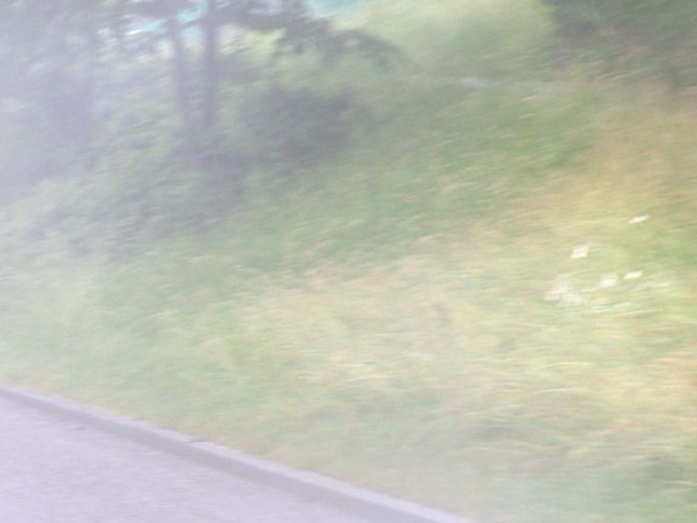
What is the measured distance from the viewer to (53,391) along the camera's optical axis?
71.2ft

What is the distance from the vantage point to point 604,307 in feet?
51.8

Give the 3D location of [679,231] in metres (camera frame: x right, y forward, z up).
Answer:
(1.72, 18.52, 0.16)

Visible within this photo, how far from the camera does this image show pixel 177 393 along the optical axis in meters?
19.8

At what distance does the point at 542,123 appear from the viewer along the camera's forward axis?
26.8 meters

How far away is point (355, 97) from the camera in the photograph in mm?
30871

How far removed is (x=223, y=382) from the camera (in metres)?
19.9

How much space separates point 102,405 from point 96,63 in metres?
16.9

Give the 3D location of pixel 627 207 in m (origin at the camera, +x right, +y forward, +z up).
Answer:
(1.52, 19.44, 0.29)

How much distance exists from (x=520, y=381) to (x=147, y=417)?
4738 mm

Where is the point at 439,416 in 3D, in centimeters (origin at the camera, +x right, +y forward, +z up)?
(42, 1646, -71)

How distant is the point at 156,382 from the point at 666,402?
6996 millimetres

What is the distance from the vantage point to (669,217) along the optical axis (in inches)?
759

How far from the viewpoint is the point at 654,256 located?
731 inches

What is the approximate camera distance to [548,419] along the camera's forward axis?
15.0 metres

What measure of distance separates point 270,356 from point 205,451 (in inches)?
103

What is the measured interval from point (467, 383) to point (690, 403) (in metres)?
2.82

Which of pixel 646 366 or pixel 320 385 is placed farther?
pixel 320 385

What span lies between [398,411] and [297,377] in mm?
2497
